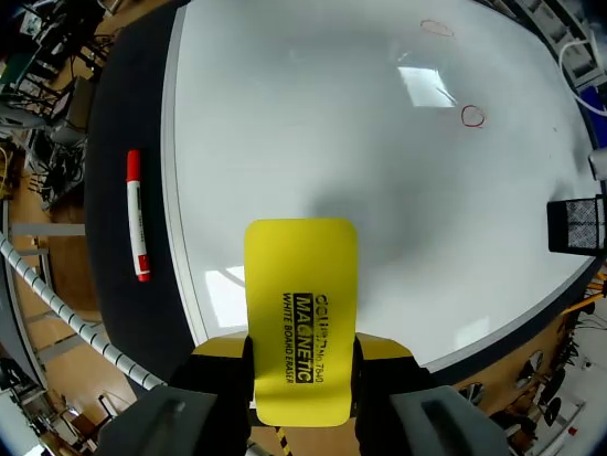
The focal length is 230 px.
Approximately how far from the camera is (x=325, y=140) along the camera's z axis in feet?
0.643

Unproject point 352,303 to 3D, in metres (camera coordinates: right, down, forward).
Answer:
(0.020, 0.030, 0.089)

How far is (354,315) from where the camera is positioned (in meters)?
0.089

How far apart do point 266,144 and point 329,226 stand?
0.134 m

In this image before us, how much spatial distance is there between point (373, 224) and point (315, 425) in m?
0.159

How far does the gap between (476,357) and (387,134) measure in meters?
0.279

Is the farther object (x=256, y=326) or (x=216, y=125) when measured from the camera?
(x=216, y=125)

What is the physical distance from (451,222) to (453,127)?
0.103 metres

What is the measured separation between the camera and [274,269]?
3.58 inches

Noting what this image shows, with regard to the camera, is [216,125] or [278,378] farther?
[216,125]

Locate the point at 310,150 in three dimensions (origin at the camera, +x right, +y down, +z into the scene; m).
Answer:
(0.006, -0.068, 0.196)

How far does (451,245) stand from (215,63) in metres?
0.314

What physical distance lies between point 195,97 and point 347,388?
0.897 ft

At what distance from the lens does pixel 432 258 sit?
0.193 metres

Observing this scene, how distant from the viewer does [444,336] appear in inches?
7.56

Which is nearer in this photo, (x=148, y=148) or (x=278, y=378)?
(x=278, y=378)

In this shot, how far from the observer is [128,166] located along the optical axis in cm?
19.6

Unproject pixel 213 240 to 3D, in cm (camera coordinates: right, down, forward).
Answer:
(-8.0, 1.0, 19.7)

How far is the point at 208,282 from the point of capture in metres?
0.197

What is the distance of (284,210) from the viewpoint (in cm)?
19.6

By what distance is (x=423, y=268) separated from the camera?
0.193 meters
